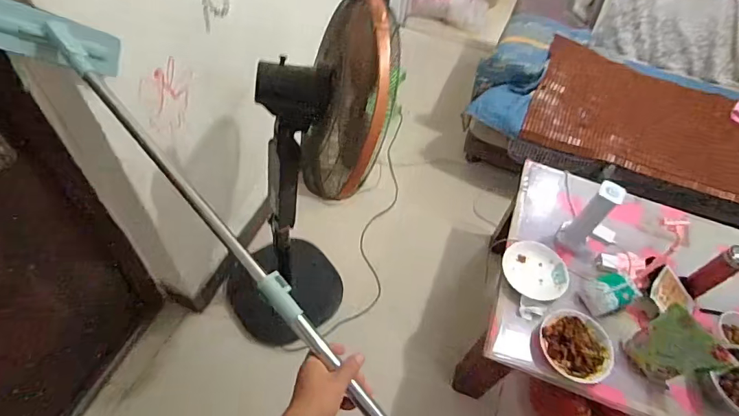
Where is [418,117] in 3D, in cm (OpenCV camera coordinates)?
(29.8, -54.7, 266.4)

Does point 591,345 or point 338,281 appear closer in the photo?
point 591,345

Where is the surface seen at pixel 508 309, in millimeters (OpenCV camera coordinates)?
(415, 302, 1311)

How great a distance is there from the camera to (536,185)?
1.61 m

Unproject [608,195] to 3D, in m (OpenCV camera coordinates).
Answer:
(0.696, -0.037, 1.278)

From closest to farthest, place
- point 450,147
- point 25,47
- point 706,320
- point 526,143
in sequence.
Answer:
point 25,47 < point 706,320 < point 526,143 < point 450,147

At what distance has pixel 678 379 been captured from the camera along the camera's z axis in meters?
1.21

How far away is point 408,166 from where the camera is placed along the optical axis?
2.25 metres

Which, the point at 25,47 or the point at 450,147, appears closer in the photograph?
the point at 25,47

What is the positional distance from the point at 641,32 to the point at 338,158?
2.14 metres

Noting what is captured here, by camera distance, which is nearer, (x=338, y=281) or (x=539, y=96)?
(x=338, y=281)

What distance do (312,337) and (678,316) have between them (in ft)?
3.46

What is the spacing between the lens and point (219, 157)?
4.628ft

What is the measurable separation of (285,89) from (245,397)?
3.828 feet

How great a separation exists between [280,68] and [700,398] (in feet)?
4.67

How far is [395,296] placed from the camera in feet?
7.43

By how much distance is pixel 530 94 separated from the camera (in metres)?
2.00

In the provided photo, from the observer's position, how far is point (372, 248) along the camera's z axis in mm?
2252

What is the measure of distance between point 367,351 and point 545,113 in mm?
1432

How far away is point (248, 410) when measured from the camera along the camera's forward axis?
5.284 feet

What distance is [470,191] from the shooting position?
2277 mm

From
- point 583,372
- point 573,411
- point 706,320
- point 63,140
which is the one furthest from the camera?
point 573,411

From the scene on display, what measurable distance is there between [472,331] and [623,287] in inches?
25.73
